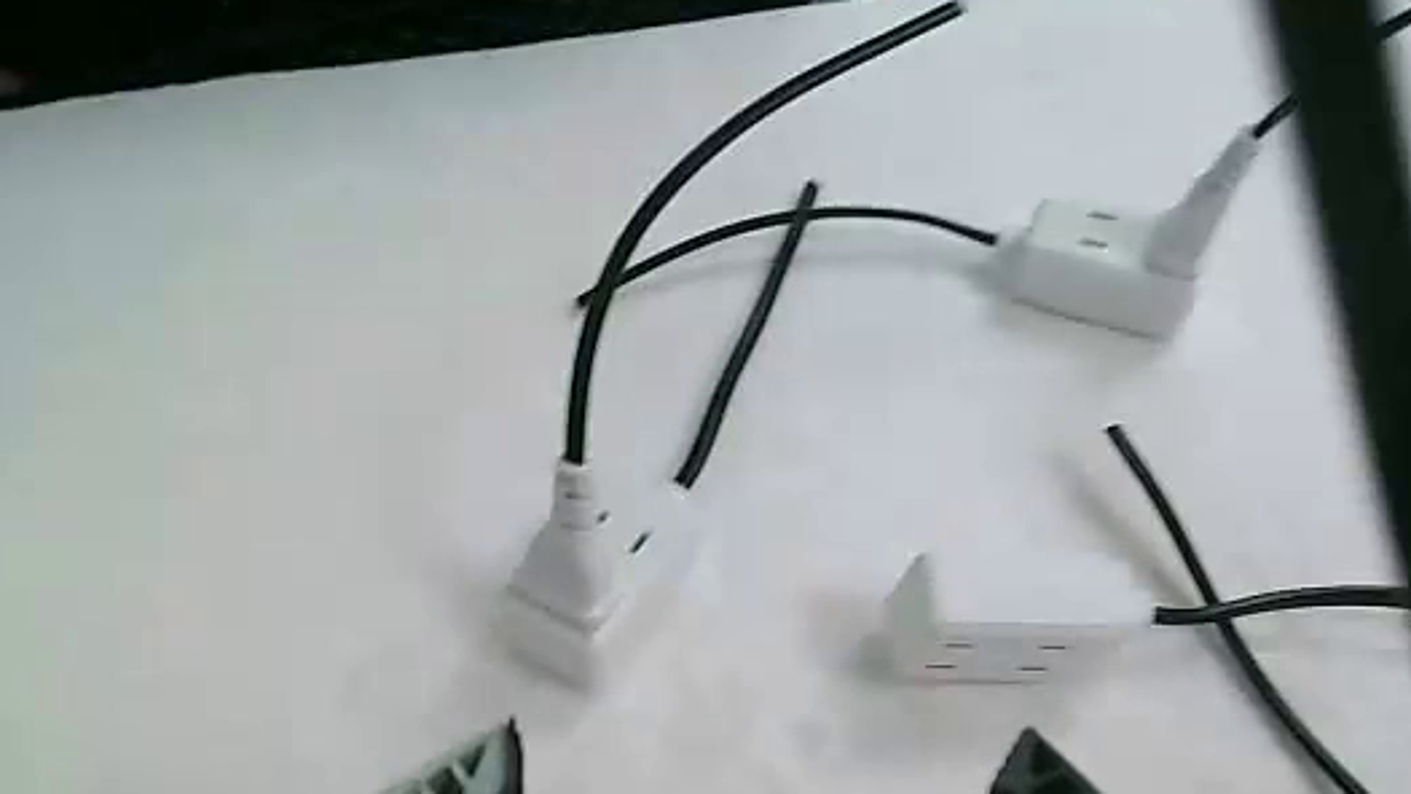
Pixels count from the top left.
Compared with the spot now at the image centre, does the white corded block at (972, 620) slip out of the picture later or earlier when the camera turns left? Answer: Earlier
If a divider is placed between the white plug at (596, 580) and the white corded block at (972, 620), on which side of it in the image does the white plug at (596, 580) end up, right or left? Answer: Left
